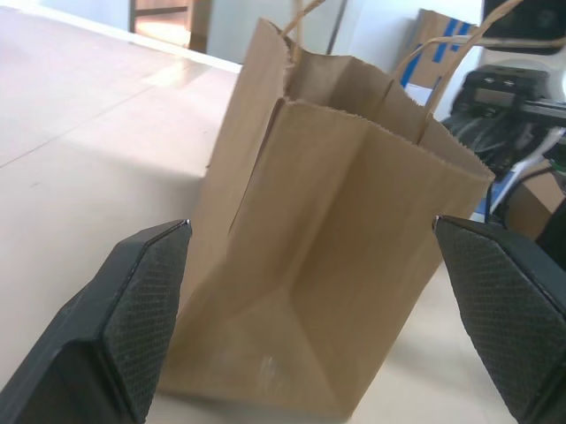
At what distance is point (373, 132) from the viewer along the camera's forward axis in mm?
123

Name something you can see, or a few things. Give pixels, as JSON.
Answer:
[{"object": "bag", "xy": [328, 266]}]

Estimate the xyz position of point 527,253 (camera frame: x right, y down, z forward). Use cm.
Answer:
(5.0, 0.8, 7.0)

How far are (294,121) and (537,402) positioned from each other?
0.294ft

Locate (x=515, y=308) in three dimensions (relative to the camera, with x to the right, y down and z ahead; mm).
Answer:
(46, 18, 67)

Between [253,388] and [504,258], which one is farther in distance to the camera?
[253,388]

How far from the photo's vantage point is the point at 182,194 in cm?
29.6

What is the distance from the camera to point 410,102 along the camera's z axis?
0.600ft

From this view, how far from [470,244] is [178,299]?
7.3cm

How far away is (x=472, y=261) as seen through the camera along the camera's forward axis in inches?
3.23

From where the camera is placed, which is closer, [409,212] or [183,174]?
[409,212]

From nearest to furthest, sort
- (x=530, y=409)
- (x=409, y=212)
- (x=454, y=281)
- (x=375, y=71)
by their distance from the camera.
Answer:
(x=530, y=409), (x=454, y=281), (x=409, y=212), (x=375, y=71)

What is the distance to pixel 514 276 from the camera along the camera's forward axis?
0.221 ft

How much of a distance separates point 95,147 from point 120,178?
0.192 ft

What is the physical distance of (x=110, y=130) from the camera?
0.36 metres

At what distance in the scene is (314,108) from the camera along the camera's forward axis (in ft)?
0.36

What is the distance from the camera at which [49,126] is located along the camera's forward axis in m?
0.33

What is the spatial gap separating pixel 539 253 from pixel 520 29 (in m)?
0.18
